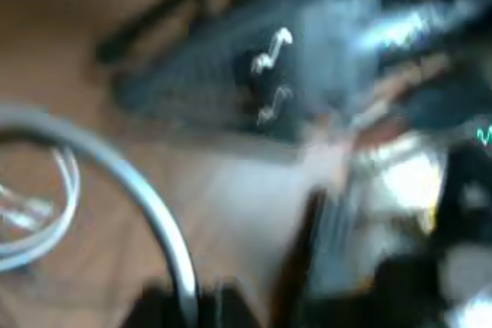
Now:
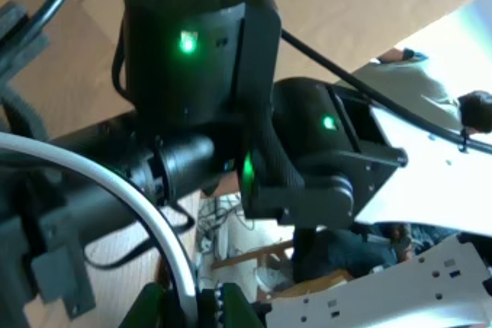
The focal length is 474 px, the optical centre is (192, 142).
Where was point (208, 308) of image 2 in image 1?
on the gripper
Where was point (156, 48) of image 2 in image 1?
moved
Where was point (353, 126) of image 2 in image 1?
moved
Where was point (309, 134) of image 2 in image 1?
moved
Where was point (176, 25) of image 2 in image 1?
moved
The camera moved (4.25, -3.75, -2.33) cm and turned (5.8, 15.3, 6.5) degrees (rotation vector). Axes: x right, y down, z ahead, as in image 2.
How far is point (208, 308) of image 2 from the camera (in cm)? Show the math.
In image 1: it moves with the camera, so can't triangulate
Depth by eye ≈ 8.5 cm
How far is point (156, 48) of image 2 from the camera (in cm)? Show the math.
In image 1: it moved, so can't triangulate
Depth by eye ≈ 19.0 cm
